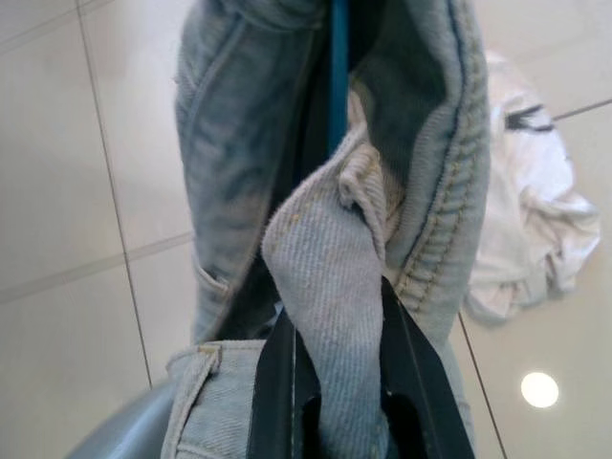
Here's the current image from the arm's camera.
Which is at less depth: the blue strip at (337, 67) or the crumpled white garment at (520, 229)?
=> the blue strip
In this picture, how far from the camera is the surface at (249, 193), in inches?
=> 6.3 in
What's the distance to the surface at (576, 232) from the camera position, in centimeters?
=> 56.1 cm
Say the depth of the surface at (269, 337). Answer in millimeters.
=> 73 mm
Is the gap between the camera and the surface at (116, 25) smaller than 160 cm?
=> yes
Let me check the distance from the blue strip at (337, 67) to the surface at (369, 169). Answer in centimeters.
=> 5.1 cm
